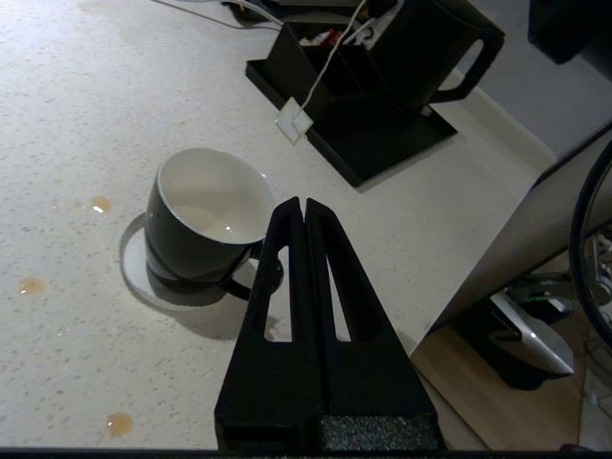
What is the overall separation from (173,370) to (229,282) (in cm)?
7.9

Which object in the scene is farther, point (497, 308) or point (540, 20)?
point (497, 308)

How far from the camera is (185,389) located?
28.8 cm

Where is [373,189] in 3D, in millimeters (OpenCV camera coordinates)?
(88, -55, 566)

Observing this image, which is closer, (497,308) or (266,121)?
(266,121)

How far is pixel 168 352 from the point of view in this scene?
0.979ft

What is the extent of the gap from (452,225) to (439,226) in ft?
0.10

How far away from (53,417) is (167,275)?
11.9 centimetres

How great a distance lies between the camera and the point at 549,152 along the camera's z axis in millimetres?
943

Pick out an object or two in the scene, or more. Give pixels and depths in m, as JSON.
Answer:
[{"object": "black organizer box", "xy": [305, 64], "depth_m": 0.526}]

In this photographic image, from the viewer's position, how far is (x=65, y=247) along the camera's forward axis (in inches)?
12.01

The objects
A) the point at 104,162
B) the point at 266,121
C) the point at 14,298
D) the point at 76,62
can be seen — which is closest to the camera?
the point at 14,298

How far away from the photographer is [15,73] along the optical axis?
383 millimetres

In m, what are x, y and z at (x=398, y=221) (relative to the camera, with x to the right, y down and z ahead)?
(0.118, -0.011, 0.550)

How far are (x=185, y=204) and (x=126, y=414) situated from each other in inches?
6.32

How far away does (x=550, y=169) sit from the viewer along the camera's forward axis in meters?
0.94

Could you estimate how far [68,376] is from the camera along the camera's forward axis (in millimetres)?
254

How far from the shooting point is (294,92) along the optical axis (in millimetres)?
552
